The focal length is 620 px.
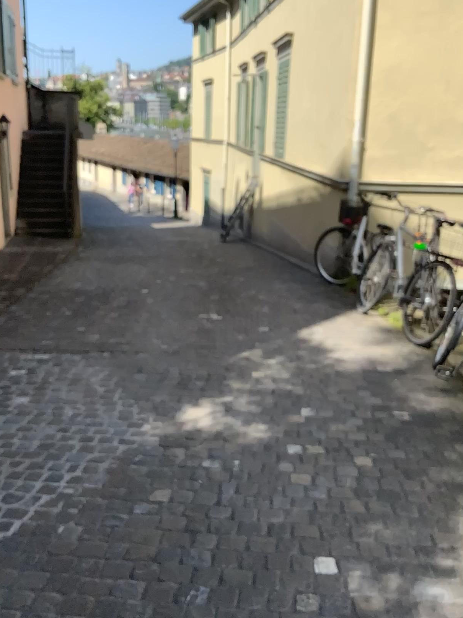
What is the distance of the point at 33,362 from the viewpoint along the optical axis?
14.8 feet

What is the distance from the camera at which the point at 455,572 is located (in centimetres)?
221

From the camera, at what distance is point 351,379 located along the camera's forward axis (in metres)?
4.17

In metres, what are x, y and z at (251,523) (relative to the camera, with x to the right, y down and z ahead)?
(0.08, 0.85, 2.49)

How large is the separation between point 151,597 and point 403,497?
1.19 m

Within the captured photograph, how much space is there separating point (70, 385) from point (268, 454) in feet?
5.14

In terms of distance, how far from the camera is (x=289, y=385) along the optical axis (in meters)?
4.08

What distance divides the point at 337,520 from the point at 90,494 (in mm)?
1051

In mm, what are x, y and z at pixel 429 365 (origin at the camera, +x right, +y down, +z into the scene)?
(1405, 399, 4415)

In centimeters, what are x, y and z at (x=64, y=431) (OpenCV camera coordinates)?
(-89, 65, 333)

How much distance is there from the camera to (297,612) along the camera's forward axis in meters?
2.00

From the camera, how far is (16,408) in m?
3.64

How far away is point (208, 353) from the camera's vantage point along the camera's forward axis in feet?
15.6

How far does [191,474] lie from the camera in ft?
9.45

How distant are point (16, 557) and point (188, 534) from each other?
0.63 metres

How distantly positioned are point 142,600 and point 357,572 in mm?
745

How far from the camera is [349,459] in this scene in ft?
9.91
